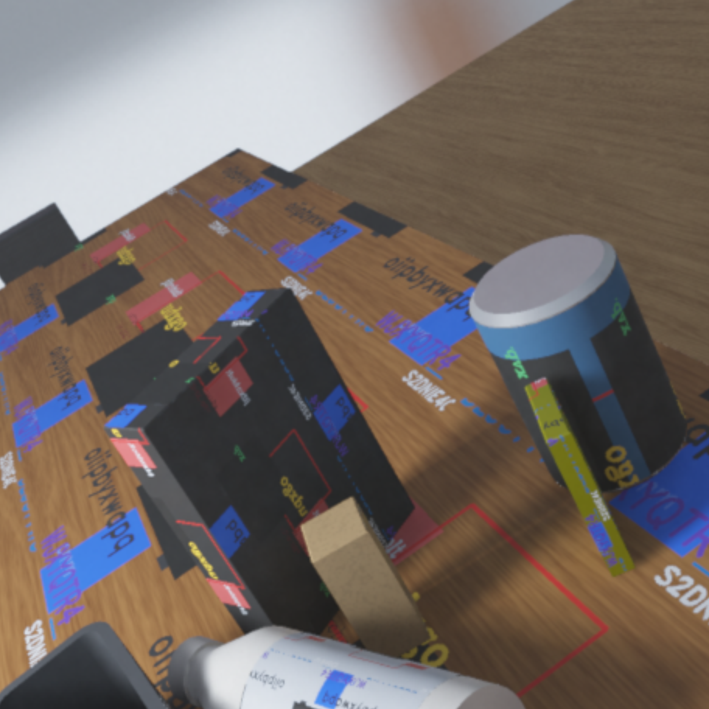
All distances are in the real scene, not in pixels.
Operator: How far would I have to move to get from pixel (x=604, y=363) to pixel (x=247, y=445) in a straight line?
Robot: 6.7 in
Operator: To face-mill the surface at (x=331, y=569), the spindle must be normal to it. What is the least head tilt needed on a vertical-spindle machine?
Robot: 90 degrees
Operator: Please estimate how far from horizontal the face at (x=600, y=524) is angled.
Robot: 90 degrees
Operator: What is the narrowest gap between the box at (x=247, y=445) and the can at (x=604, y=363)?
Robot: 3.1 in
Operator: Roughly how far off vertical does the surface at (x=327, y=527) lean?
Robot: 90 degrees
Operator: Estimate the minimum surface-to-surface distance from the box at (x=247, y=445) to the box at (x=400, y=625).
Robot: 0.9 in
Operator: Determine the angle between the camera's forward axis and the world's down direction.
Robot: 65 degrees
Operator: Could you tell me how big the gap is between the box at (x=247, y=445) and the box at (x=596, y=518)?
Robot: 4.1 in
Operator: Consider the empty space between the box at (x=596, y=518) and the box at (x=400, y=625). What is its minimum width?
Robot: 3.4 in
